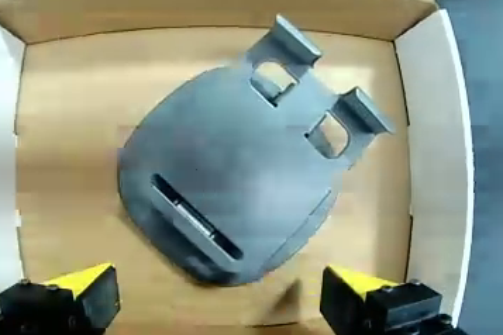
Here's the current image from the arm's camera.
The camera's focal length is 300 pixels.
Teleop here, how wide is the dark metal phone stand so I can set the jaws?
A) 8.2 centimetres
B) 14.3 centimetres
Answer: A
